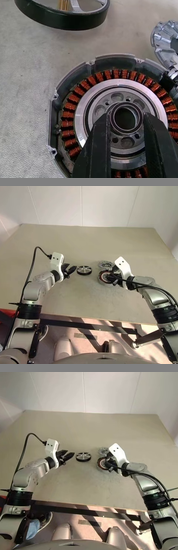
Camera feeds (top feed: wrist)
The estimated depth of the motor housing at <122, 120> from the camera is 10.8 cm.
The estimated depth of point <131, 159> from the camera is 10.3 cm.
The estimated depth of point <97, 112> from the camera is 12.0 cm.
